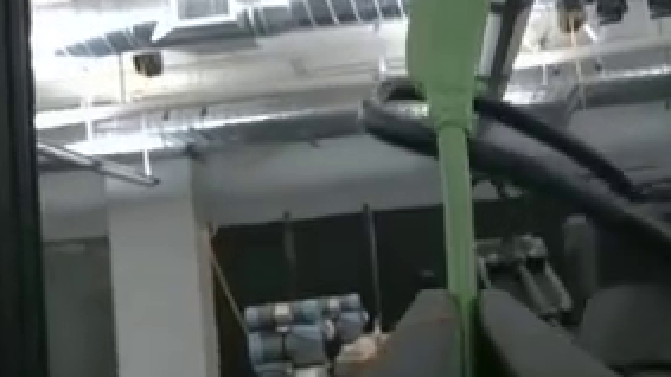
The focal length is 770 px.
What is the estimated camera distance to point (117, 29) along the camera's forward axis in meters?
4.24

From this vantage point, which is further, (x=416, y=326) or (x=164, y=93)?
(x=164, y=93)

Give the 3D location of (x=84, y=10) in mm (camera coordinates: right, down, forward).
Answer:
(-1346, -963, 4253)

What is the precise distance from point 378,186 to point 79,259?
213.0 centimetres

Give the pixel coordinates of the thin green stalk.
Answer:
[454,271]

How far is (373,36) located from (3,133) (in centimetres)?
421.9

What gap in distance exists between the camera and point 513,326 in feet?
0.29

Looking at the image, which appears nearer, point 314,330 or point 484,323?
point 484,323

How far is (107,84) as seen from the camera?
16.671 ft

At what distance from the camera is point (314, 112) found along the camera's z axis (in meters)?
5.07

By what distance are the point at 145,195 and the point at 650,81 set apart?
11.393 ft

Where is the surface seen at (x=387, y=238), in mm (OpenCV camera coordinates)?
(335, 307, 4721)

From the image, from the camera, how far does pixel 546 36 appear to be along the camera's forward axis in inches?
189.97

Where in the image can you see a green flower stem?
(454, 209)

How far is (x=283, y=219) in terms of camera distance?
4885 millimetres

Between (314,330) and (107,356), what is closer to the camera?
(314,330)

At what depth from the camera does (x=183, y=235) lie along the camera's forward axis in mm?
5281

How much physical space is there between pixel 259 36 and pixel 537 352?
14.191ft

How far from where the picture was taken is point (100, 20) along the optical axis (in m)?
4.24
